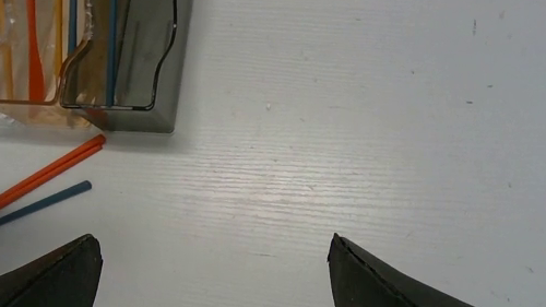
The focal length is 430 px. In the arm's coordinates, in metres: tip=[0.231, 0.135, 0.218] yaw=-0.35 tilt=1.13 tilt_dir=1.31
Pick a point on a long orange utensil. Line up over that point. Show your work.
Long orange utensil: pixel (94, 144)
Where the gripper would land: (270, 279)
Error right in the picture ~ -0.158 m
Error up in the picture ~ 0.121 m
Picture right, in the arm's axes = (cos(yaw), sin(yaw)) = (cos(-0.35), sin(-0.35)) = (0.939, -0.343)
Picture up, in the arm's axes = (-sin(yaw), cos(yaw)) = (0.343, 0.939)
Move = error right * picture right + error up * picture up = -0.158 * (0.939, -0.343) + 0.121 * (0.343, 0.939) = (-0.107, 0.168) m
Target = tip + move = (0.231, 0.135) + (-0.107, 0.168) = (0.124, 0.303) m
Length of the move = sqrt((-0.107)**2 + 0.168**2) = 0.199 m
Already lined up (within 0.02 m)? 0.199 >= 0.02, so no
